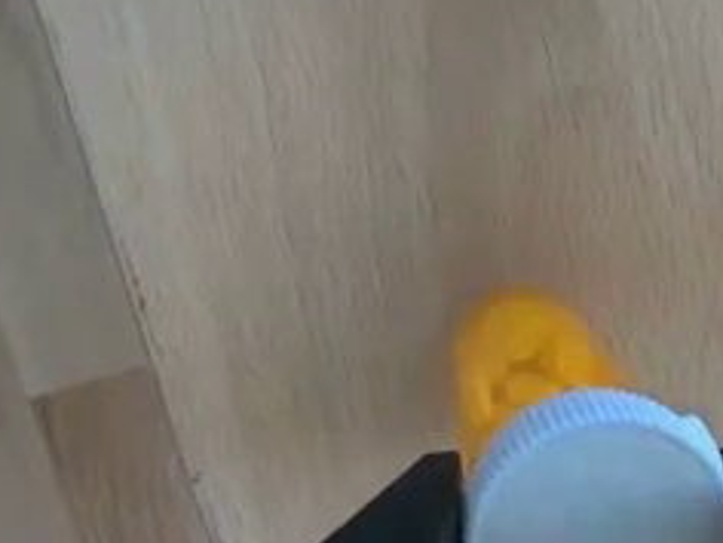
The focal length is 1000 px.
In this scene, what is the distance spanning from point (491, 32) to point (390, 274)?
0.131 ft

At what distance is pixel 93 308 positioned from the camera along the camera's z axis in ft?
0.99

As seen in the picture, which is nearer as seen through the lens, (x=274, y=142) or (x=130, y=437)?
(x=274, y=142)

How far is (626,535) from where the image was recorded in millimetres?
90

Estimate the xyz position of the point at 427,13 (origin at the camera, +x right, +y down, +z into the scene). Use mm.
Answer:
(10, -39, 152)

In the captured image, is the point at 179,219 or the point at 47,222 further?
the point at 47,222

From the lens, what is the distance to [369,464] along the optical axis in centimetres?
15.5

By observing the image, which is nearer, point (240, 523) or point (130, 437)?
point (240, 523)

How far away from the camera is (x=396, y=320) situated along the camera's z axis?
0.15 m

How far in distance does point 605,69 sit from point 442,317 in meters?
0.05

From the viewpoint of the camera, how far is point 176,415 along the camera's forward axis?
155mm

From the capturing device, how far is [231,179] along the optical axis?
15.3 centimetres

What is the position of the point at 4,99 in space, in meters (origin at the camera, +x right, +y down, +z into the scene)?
(-0.099, -0.048, 0.300)

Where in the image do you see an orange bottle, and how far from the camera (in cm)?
(598, 529), 9.0 cm

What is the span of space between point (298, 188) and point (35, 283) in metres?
0.17

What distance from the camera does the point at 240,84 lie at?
0.15 m

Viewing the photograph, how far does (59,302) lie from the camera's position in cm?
30.3

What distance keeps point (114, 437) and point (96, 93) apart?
0.17 m
